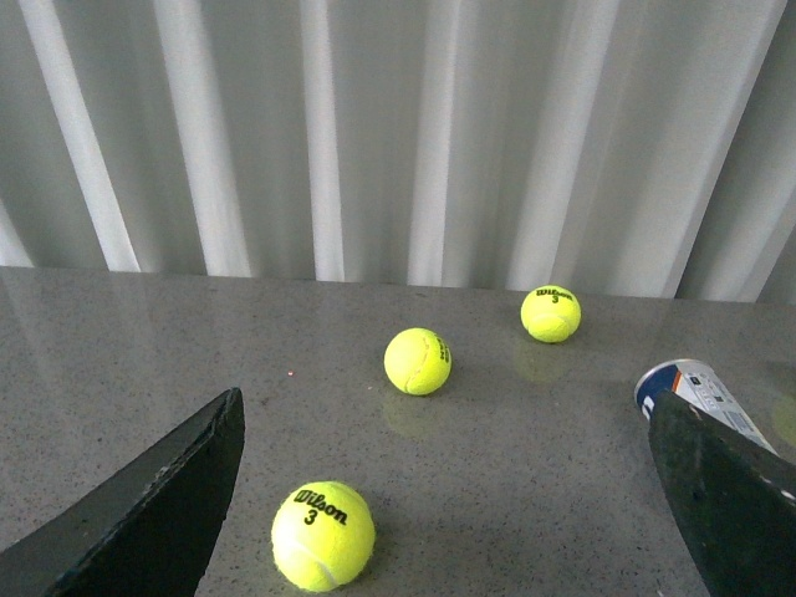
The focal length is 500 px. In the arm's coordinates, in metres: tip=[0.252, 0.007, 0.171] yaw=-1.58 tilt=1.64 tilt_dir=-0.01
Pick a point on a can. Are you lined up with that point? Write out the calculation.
Can: at (689, 378)
Where the gripper would land if lowered vertically: below the image
Error right in the image ≈ 0.252 m
Error up in the image ≈ 0.276 m
Image right, in the arm's axes = (cos(yaw), sin(yaw)) = (cos(-1.58), sin(-1.58)) = (-0.009, -1.000)
Image up, in the arm's axes = (-sin(yaw), cos(yaw)) = (1.000, -0.009)
Move = error right × image right + error up × image up = 0.252 × (-0.009, -1.000) + 0.276 × (1.000, -0.009) = (0.274, -0.254) m
Target = tip + move = (0.252, 0.007) + (0.274, -0.254) = (0.526, -0.247) m
Length of the move = √(0.274² + (-0.254)²) = 0.374 m
Lined up (within 0.02 m)? 0.374 ≥ 0.02, so no
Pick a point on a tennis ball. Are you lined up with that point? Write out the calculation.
Tennis ball: at (321, 531)
Where the gripper would land if lowered vertically: below the image
Error right in the image ≈ -0.050 m
Error up in the image ≈ 0.132 m
Image right, in the arm's axes = (cos(yaw), sin(yaw)) = (cos(-1.58), sin(-1.58)) = (-0.009, -1.000)
Image up, in the arm's axes = (-sin(yaw), cos(yaw)) = (1.000, -0.009)
Move = error right × image right + error up × image up = -0.050 × (-0.009, -1.000) + 0.132 × (1.000, -0.009) = (0.132, 0.049) m
Target = tip + move = (0.252, 0.007) + (0.132, 0.049) = (0.384, 0.056) m
Length of the move = √(0.132² + 0.049²) = 0.141 m
Lined up (within 0.02 m)? 0.141 ≥ 0.02, so no
